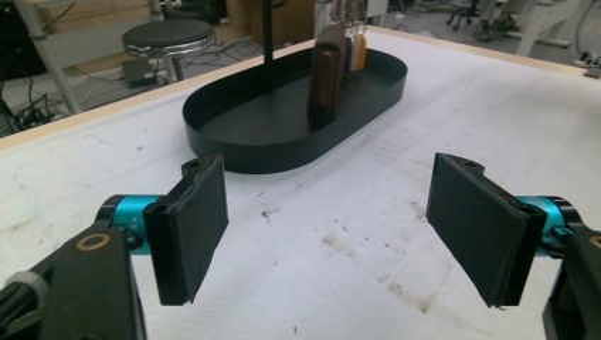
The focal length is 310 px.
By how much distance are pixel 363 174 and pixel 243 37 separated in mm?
2806

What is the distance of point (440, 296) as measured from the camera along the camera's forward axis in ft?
0.580

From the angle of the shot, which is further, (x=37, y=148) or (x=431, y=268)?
(x=37, y=148)

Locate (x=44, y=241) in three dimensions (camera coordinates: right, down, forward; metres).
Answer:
(-0.175, 0.049, 0.208)

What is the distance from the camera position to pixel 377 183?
255 millimetres

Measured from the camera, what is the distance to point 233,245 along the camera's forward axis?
0.205m

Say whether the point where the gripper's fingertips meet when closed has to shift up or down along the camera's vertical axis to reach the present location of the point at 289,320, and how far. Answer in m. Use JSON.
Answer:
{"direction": "down", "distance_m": 0.074}

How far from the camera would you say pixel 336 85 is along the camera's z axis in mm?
294

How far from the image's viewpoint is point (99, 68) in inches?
80.53

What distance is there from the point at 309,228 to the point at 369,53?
1.037 feet

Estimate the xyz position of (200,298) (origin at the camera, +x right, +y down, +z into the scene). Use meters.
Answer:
(-0.058, 0.074, 0.176)

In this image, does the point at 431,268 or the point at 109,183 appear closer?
the point at 431,268

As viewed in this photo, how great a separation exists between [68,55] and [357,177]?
1.733m

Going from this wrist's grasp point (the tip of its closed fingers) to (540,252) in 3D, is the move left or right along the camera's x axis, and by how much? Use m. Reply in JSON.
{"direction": "right", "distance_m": 0.049}

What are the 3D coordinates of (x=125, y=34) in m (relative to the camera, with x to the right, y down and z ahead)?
(-0.594, -0.459, 1.034)

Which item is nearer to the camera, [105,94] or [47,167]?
[47,167]

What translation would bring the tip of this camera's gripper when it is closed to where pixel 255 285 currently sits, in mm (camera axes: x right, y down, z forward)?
(-36, 61, 69)

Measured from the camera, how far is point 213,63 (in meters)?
2.280

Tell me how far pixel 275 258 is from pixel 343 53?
0.636ft

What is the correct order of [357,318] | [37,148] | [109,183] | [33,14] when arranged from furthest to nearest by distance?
1. [33,14]
2. [37,148]
3. [109,183]
4. [357,318]

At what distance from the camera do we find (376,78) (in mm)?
422

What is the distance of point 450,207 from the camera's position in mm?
97

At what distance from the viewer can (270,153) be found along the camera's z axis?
252 mm

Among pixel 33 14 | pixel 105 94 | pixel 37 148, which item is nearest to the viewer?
pixel 37 148

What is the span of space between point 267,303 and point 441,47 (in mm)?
542

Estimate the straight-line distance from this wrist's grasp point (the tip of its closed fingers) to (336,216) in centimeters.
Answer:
11.7

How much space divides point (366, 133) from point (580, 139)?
21.5 cm
